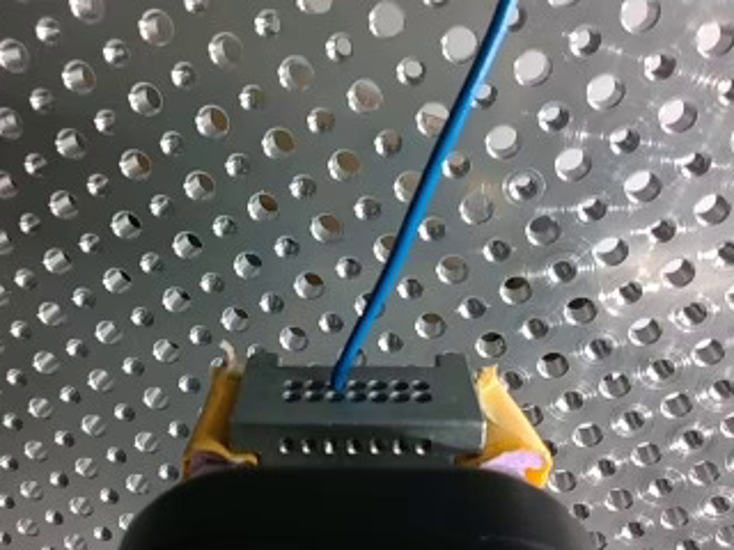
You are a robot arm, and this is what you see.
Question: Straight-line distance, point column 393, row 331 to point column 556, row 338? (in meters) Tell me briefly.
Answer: Around 0.050 m, point to point.

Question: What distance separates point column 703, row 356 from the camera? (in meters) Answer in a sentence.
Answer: I'd say 0.214 m.

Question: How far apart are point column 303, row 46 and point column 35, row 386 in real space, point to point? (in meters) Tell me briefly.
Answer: Around 0.152 m, point to point.

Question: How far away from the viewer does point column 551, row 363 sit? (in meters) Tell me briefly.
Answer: Roughly 0.223 m.

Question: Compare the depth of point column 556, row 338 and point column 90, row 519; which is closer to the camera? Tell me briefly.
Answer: Closer: point column 556, row 338

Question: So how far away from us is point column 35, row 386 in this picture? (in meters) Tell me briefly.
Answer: 0.242 m from the camera.

